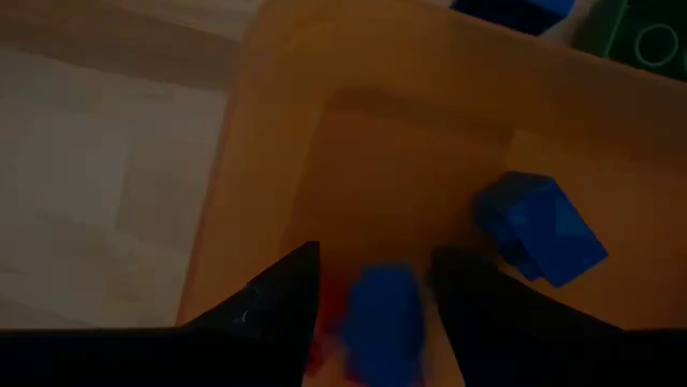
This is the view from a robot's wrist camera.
- tool-frame planar end effector move to the blurred small blue brick seen at (383, 312): 0.001 m right / 0.014 m down
- end effector aim correction toward the orange tray seen at (278, 65): 0.038 m left / 0.055 m up
- measured depth of the blurred small blue brick seen at (383, 312): 0.105 m
